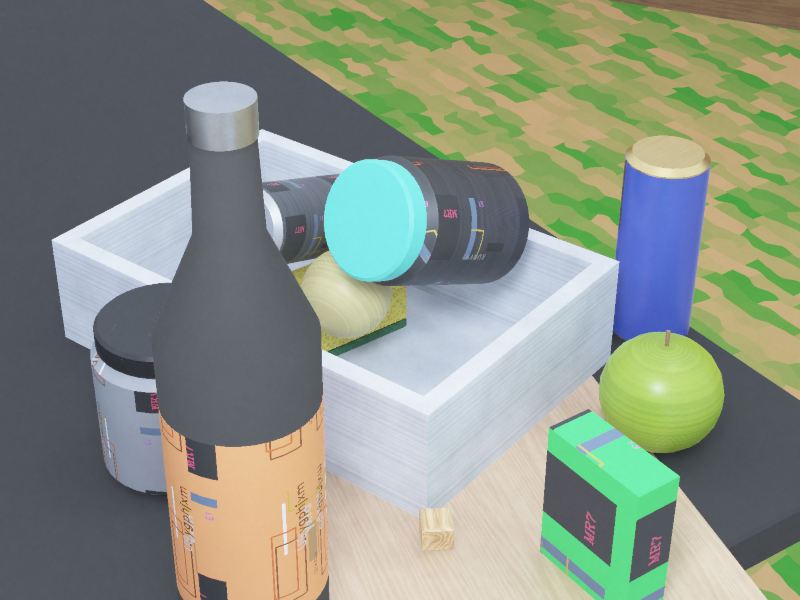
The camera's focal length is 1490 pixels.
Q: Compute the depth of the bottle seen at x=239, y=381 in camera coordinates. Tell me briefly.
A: About 63.9 centimeters from the camera.
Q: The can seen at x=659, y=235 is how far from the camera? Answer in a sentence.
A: That's 93.4 centimeters.
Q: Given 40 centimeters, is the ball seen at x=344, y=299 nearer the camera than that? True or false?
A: false
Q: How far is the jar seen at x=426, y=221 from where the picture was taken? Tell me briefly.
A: 85.6 centimeters from the camera.
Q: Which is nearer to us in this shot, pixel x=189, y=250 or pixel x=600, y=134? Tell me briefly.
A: Should be pixel x=189, y=250.
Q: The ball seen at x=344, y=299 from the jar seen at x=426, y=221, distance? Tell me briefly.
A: Around 8.2 centimeters.
